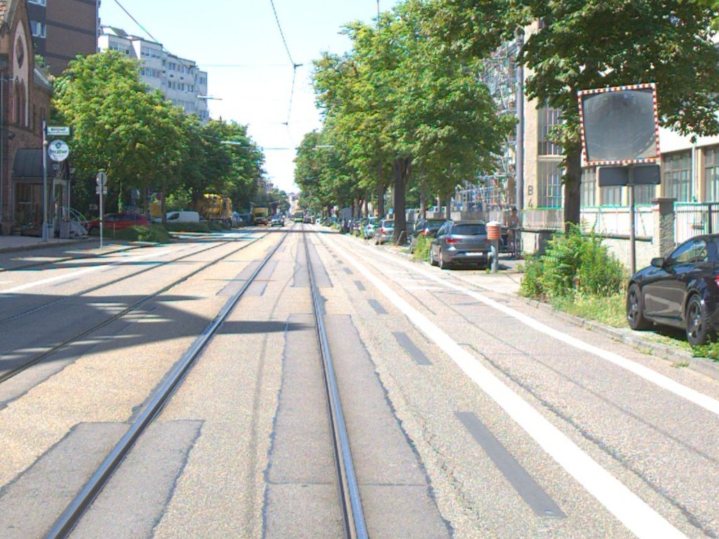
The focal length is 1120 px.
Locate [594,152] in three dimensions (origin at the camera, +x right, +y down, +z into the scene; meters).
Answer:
(3.68, -1.74, 17.63)

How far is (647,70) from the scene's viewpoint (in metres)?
20.5

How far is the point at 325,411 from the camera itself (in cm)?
888

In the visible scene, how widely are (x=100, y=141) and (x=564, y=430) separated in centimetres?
6271

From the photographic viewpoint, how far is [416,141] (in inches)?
1825

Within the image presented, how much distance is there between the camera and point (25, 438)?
7.75 meters

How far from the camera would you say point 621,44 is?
2000 centimetres

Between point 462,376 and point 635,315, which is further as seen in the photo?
point 635,315

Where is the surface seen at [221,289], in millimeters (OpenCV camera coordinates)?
(-2730, 374, 22225)

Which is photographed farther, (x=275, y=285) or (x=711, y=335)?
(x=275, y=285)

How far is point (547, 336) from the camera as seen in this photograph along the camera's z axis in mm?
14963

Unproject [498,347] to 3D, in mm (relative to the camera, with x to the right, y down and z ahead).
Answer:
(1636, 879, 13376)

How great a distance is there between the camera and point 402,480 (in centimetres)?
655

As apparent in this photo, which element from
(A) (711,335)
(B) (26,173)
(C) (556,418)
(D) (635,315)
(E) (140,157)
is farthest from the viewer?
(E) (140,157)

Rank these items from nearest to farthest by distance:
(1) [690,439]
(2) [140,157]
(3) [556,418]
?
(1) [690,439]
(3) [556,418]
(2) [140,157]

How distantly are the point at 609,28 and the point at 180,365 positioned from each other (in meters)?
12.0

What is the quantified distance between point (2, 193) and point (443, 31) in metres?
38.7

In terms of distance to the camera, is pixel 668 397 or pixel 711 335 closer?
pixel 668 397

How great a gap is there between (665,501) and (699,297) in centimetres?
716

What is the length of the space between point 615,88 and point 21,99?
142 ft

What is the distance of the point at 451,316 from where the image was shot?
690 inches

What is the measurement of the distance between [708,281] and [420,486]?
7.14 meters

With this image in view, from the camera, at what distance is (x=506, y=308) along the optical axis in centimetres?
1919
